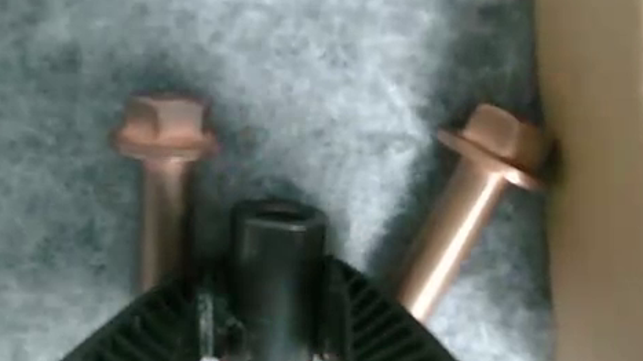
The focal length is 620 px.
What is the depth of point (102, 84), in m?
0.11
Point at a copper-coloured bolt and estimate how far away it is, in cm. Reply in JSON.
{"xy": [165, 132], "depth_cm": 10.2}
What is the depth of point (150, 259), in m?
0.11
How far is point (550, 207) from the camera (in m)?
0.11
